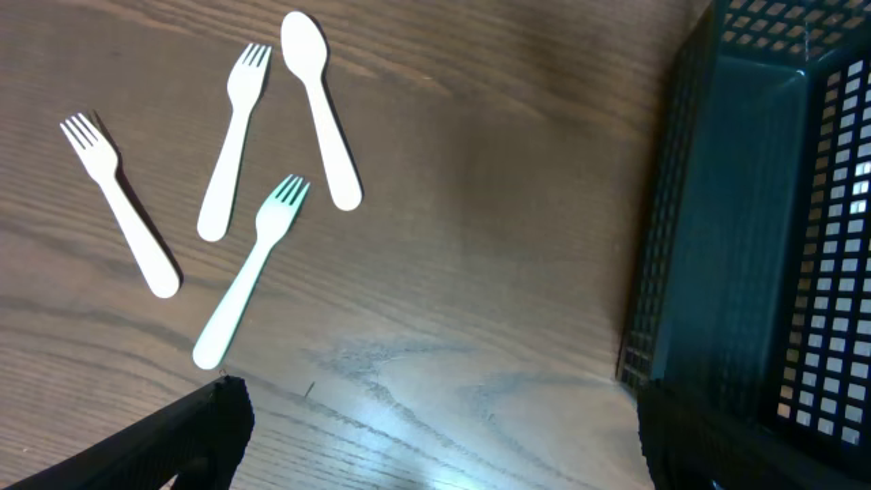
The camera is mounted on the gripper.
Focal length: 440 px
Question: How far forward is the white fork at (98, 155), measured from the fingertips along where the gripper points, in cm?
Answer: 27.0

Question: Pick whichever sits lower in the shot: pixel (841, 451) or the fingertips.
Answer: pixel (841, 451)

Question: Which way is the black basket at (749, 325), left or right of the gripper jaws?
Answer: right

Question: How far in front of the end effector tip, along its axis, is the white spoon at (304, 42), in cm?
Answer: 30.8

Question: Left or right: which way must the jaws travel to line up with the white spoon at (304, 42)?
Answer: left

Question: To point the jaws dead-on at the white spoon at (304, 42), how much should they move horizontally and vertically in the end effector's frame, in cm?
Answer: left 10.5, up 6.3

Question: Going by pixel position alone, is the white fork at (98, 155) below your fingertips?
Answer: no

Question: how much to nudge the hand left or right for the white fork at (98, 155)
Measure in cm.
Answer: left 26.8

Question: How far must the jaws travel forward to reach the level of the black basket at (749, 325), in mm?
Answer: 186

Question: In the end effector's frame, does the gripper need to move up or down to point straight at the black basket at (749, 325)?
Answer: down

